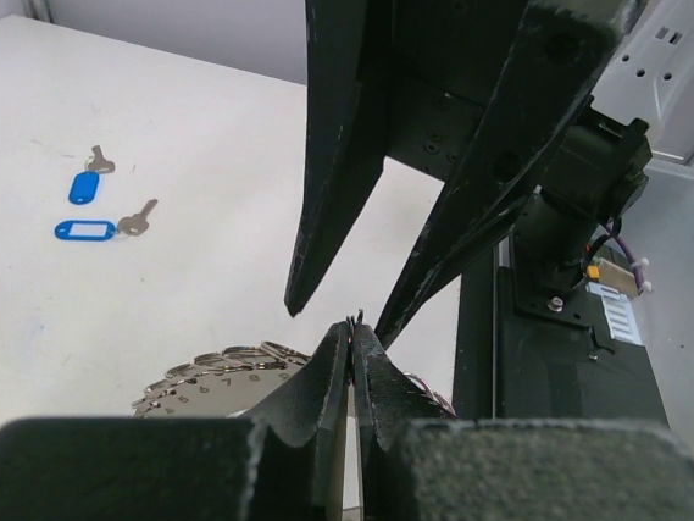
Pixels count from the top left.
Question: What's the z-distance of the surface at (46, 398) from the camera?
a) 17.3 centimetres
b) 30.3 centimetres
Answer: b

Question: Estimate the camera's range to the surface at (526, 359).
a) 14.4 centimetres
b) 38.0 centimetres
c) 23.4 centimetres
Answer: b

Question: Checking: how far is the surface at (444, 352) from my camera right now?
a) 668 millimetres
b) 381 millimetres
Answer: b

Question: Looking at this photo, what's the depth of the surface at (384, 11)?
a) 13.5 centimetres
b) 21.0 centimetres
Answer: a

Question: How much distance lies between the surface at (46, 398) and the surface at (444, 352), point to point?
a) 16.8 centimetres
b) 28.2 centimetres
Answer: b

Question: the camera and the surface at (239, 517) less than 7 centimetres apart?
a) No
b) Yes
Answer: b

